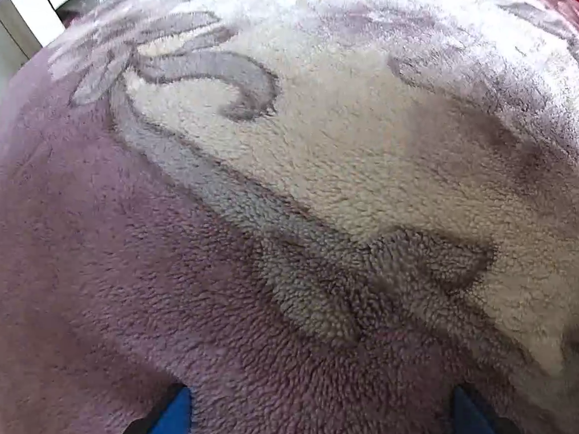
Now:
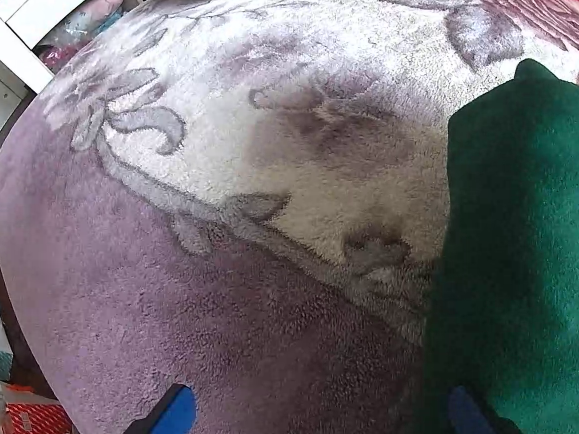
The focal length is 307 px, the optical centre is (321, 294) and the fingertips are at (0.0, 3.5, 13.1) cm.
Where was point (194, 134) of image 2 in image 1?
[298, 96]
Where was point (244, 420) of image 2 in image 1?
out of view
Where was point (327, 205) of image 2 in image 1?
[547, 276]
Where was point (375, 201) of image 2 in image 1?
out of view
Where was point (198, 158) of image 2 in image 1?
[310, 137]
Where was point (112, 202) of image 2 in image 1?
[121, 190]
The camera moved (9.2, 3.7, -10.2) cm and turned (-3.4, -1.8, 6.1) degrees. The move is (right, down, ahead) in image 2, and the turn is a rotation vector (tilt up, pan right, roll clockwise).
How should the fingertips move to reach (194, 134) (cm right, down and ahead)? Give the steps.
Match in image 1: (298, 96)
Lens distortion: too large to triangulate
Depth ≈ 22.2 cm
Right of the camera ≈ -10.9 cm
Down from the camera ≈ -13.8 cm
From the fingertips = (right, down, depth) − fingertips = (-10.9, -13.8, 22.2) − (0.0, 3.5, 13.1) = (-10.9, -17.3, 9.1) cm
Between the fingers? no
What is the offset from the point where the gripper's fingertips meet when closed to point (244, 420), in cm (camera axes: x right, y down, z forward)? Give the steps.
Match in image 1: out of view, so can't triangulate
Depth ≈ 18.3 cm
Right of the camera ≈ -5.0 cm
Down from the camera ≈ 8.1 cm
From the fingertips = (right, down, depth) − fingertips = (-5.0, 8.1, 18.3) − (0.0, 3.5, 13.1) = (-5.0, 4.6, 5.2) cm
Between the fingers? no
